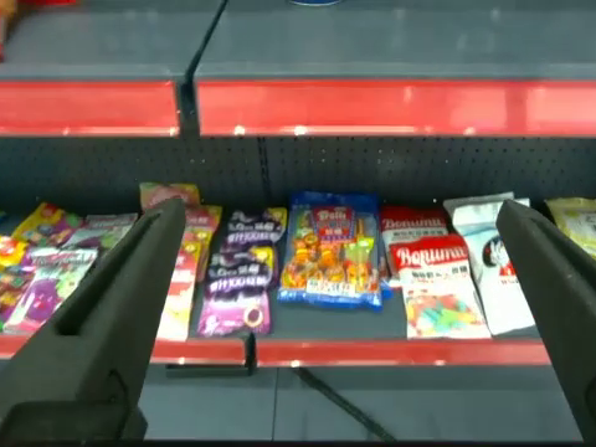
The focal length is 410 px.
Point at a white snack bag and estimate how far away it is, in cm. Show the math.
Pixel: (508, 316)
Edge pixels: (474, 204), (508, 330)
Size in pixels = √((508 − 474)² + (330 − 204)²) = 131 px
Physical size ≈ 21.0 cm
Depth = focal length × physical size / size in pixels = 410 × 21.0 / 131 = 65.7 cm
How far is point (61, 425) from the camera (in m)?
0.060
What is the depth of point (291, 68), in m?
0.303
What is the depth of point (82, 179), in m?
0.751
